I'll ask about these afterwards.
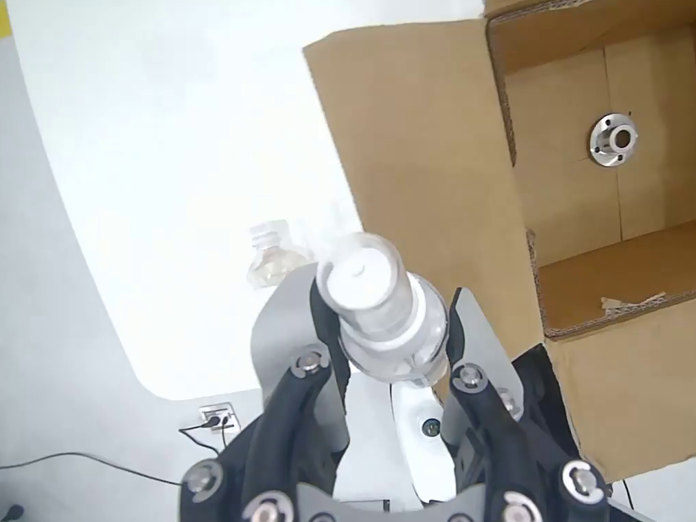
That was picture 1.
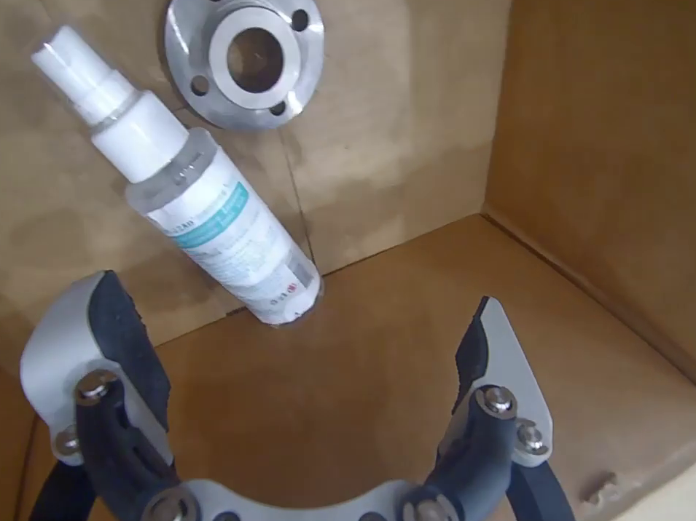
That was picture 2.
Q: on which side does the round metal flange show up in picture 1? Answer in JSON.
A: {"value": "right"}
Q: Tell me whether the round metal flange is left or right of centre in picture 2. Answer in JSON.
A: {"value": "left"}
